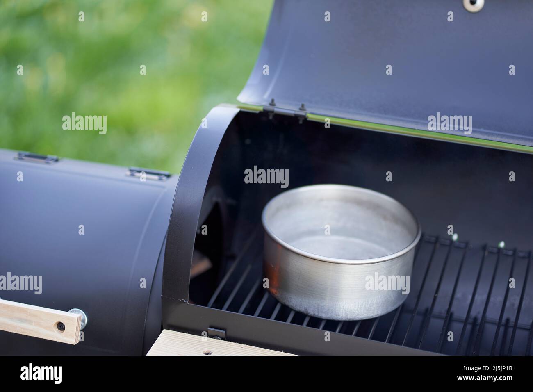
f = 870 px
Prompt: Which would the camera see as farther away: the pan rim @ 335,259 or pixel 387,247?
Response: Pixel 387,247.

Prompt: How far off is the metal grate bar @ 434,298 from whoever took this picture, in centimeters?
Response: Looks like 114.6 centimeters.

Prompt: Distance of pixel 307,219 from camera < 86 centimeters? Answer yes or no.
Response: No.

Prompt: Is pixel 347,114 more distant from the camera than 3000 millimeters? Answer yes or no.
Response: No.

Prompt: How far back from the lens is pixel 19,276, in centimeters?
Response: Maybe 113.0 centimeters.

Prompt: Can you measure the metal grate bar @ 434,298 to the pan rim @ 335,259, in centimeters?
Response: The distance is about 19.4 centimeters.

